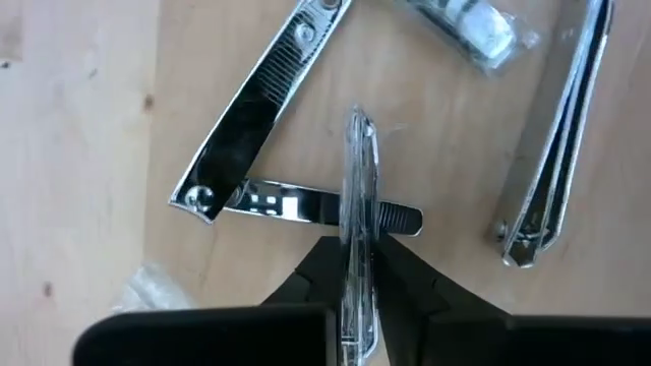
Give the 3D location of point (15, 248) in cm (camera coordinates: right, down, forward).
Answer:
(-11.5, 2.3, 12.0)

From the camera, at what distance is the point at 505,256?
0.094 metres

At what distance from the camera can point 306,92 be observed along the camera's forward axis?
0.327 feet

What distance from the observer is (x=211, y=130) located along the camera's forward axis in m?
0.105

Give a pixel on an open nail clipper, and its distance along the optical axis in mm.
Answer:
(267, 106), 97 mm

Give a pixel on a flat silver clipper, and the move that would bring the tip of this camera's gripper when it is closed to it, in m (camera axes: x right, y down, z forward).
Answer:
[296,204], offset (-0.020, -0.013, -0.006)

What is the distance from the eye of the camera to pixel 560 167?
87 mm

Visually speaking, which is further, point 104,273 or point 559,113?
point 104,273

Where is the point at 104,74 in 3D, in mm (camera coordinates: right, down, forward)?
(-72, -36, 105)

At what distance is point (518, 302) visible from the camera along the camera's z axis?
105 mm

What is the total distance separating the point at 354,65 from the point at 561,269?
0.090m

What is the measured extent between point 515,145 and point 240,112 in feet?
0.265

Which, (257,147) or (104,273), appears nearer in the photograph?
(257,147)

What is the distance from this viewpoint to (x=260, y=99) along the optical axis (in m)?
0.096

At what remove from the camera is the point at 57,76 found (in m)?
0.107

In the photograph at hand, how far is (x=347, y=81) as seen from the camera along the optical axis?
0.098m

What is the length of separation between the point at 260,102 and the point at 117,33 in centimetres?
5.2
